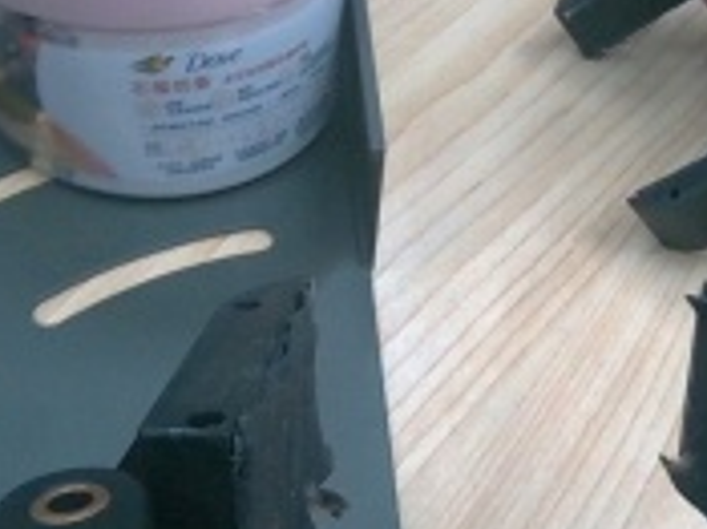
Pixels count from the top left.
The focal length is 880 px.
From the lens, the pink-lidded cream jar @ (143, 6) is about 0.177 meters away.
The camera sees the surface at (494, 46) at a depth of 0.272 meters.
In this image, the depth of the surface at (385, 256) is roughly 0.217 meters.
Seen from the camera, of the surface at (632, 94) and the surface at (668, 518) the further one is the surface at (632, 94).
